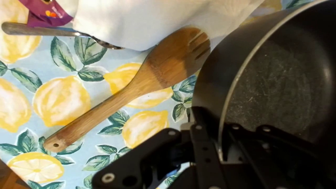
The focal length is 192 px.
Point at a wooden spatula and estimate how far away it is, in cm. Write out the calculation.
Position in the image: (125, 92)
Endpoints: (45, 141), (207, 37)
Apparent span = √((207 − 45)² + (141 − 37)²) = 193 px
Physical span ≈ 26.6 cm
Depth = focal length × physical span / apparent span = 192 × 26.6 / 193 = 26.5 cm
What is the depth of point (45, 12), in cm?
14.3
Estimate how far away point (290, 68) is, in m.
0.203
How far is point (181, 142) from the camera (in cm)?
12.0
